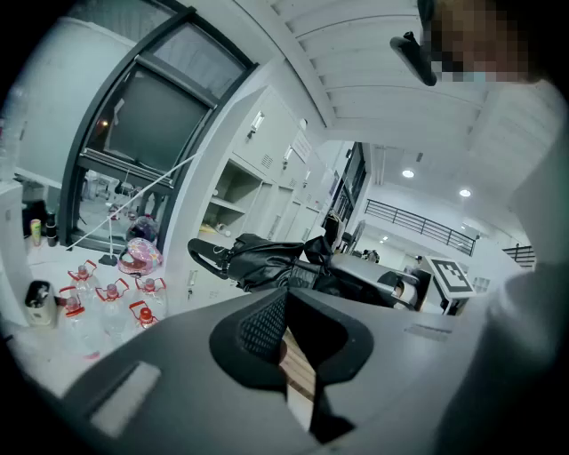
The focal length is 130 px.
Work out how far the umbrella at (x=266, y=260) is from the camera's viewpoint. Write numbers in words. six inches
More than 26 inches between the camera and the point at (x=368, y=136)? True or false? true
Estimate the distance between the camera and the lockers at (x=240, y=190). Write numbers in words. thirty-five inches
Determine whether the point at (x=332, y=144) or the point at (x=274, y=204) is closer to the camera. the point at (x=274, y=204)
